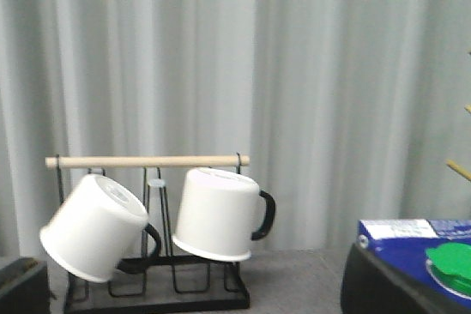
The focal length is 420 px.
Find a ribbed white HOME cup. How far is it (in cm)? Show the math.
Position in the image: (98, 222)
Edge pixels: (65, 268), (125, 188)
Size in pixels = sqrt((125 - 65)**2 + (268 - 188)**2) = 100 px
Real size ~ 11.1 cm
Distance from the camera = focal length * real size / size in pixels = 420 * 11.1 / 100 = 46.6 cm
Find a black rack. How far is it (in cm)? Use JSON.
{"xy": [178, 283], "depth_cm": 57.2}
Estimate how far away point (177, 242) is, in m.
0.489
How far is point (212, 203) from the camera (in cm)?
45.6
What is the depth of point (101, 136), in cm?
63.2
